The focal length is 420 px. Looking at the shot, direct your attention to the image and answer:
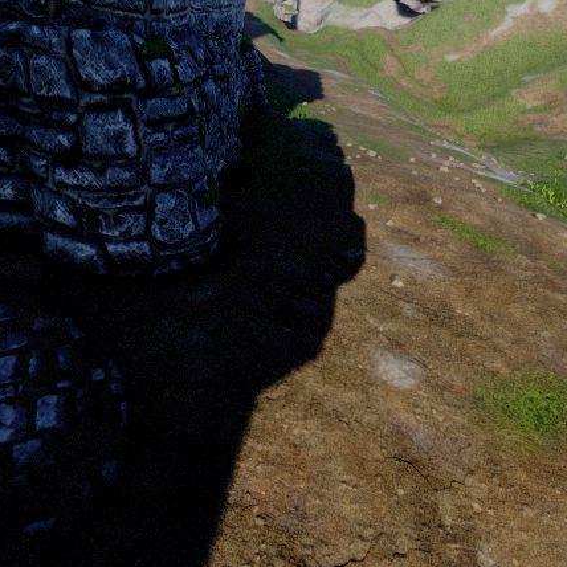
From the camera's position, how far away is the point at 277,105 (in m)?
21.5

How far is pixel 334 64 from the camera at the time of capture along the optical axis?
1854 inches

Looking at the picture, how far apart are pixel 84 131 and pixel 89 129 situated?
8 centimetres

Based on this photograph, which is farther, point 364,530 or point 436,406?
point 436,406

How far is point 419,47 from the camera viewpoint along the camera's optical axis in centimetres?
5916

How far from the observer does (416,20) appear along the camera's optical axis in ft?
203

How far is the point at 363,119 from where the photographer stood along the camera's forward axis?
76.7 feet

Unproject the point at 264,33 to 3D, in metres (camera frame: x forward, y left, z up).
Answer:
(50.96, 2.45, 32.22)

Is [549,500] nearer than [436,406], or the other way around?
[549,500]

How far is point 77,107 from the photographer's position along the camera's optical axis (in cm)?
480

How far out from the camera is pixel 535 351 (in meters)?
5.87

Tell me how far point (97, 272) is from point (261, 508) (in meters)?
3.48

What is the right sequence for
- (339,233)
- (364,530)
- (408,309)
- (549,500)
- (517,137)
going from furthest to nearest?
(517,137)
(339,233)
(408,309)
(549,500)
(364,530)

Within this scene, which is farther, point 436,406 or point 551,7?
point 551,7

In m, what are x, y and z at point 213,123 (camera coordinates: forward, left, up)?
(7.58, 1.28, 2.99)

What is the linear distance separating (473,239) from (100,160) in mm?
6866

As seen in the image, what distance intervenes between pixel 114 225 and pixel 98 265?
55 centimetres

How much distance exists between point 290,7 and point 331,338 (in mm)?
74569

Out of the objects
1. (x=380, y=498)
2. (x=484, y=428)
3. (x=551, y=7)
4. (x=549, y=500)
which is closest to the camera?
(x=380, y=498)

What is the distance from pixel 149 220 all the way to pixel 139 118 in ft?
4.17

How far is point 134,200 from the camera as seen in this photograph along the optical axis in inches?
207

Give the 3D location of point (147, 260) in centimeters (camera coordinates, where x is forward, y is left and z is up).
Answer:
(554, 175, 33)

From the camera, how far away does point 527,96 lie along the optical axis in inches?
1967
